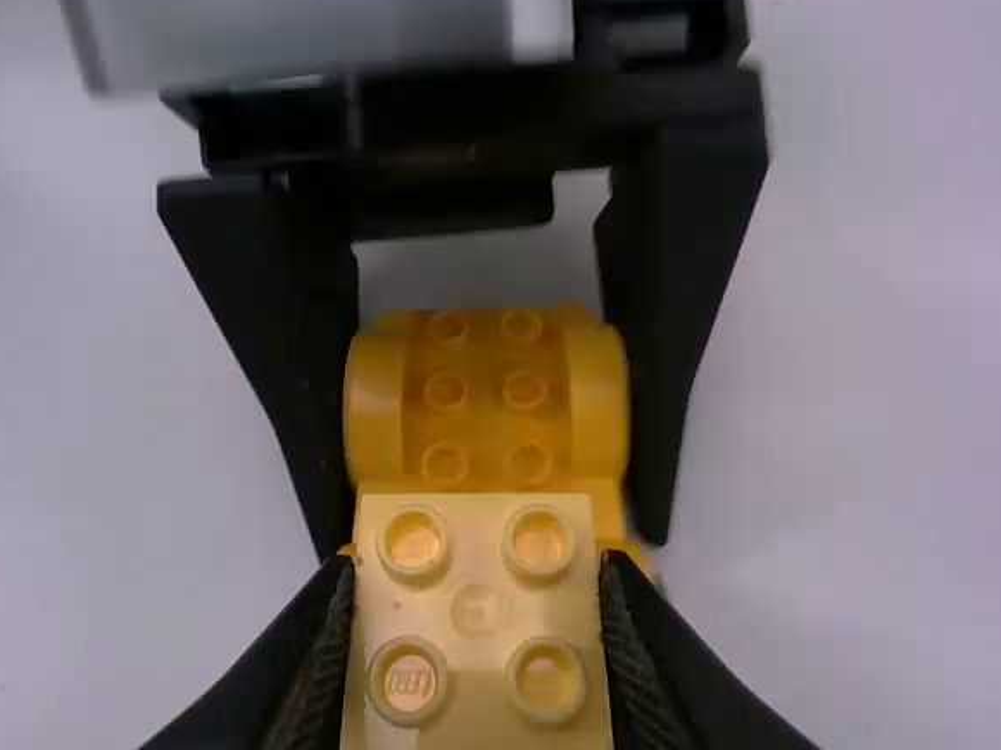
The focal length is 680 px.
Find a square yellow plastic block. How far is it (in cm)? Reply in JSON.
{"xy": [477, 633], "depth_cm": 8.8}
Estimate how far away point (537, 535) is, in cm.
9.4
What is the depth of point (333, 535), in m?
0.130
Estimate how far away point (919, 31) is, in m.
0.245
